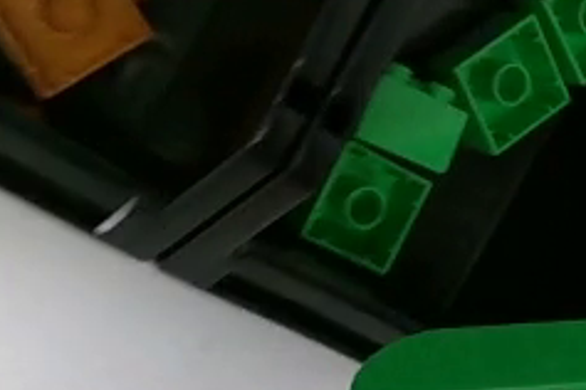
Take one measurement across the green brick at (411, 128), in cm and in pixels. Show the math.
True span ~ 2.3 cm
Edges: (399, 156), (432, 84)
Apparent span = sqrt((432 - 399)**2 + (156 - 84)**2) = 79 px
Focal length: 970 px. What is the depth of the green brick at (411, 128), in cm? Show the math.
Depth = focal length * true span / apparent span = 970 * 2.3 / 79 = 28.2 cm
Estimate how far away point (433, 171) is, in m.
0.31
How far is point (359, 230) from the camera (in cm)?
29.0
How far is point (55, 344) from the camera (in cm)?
28.2
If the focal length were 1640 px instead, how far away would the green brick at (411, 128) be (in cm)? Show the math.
Depth = focal length * true span / apparent span = 1640 * 2.3 / 79 = 47.7 cm
